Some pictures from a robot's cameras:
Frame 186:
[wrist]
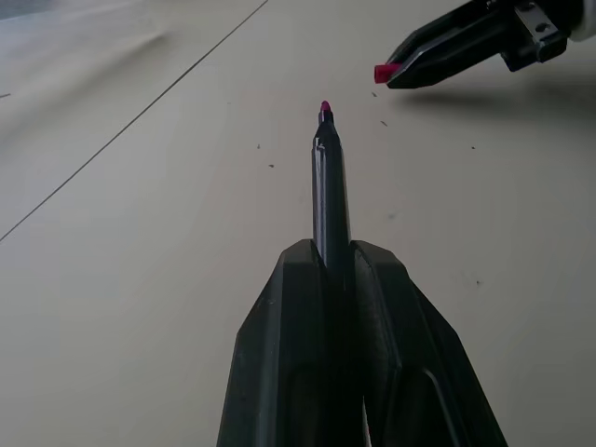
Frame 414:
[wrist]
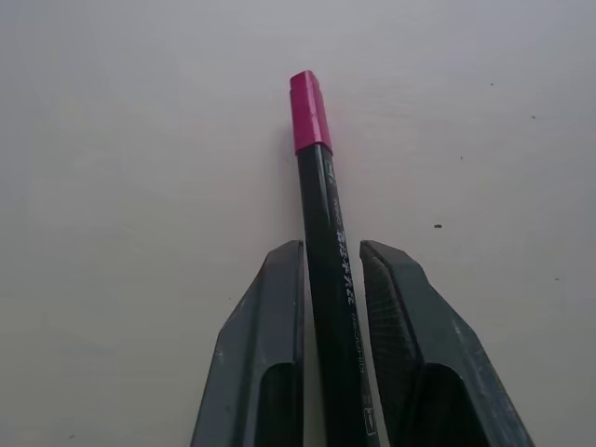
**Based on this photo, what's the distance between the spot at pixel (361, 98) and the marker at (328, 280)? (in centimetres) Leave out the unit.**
7.0

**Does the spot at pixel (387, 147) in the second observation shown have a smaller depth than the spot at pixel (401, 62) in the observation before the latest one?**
Yes.

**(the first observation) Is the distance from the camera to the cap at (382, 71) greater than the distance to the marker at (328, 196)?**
Yes.

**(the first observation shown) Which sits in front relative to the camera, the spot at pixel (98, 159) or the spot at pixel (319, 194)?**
spot at pixel (319, 194)

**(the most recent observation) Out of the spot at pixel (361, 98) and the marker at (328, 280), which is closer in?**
marker at (328, 280)

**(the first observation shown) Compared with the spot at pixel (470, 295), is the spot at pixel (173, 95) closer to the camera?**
No.

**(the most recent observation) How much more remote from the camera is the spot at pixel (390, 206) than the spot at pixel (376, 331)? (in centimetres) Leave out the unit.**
3.1

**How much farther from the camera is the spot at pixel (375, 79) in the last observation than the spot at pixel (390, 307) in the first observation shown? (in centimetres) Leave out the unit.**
6.9

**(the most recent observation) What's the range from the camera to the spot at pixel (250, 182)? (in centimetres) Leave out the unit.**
12.2

